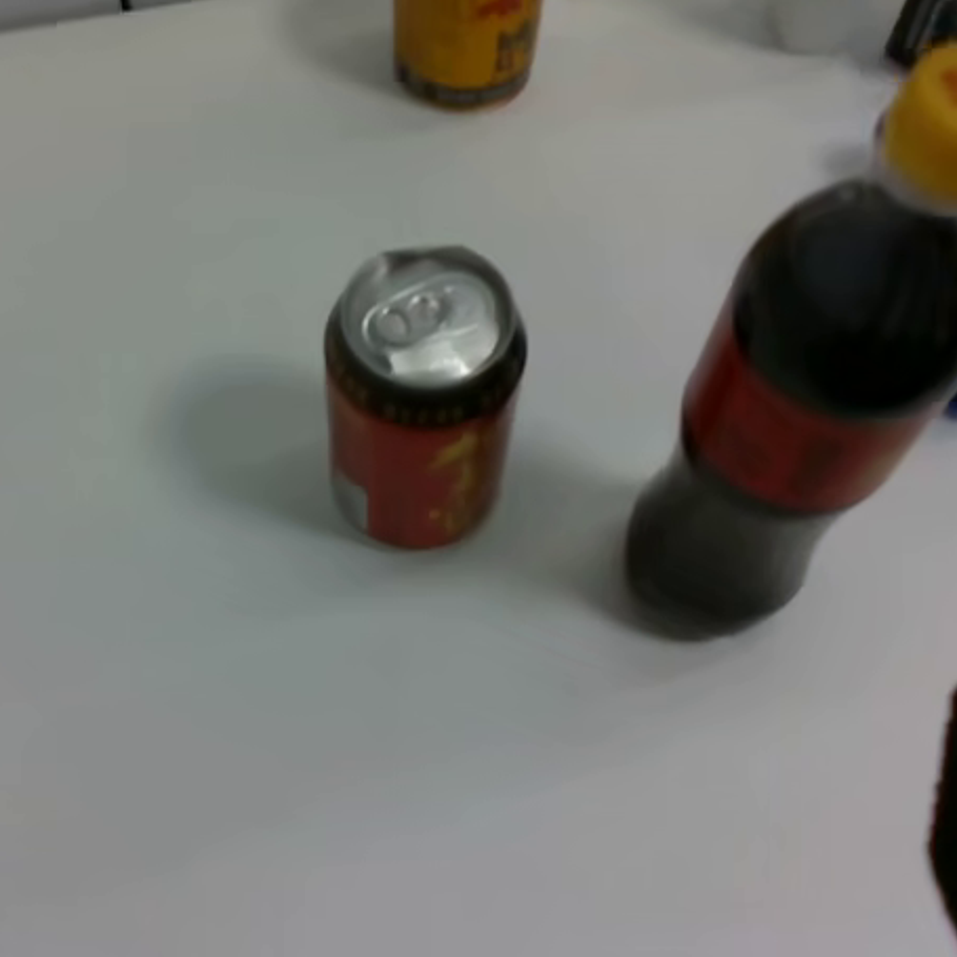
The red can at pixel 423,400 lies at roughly 377 millimetres from the camera.
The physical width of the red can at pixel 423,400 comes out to 57 millimetres.
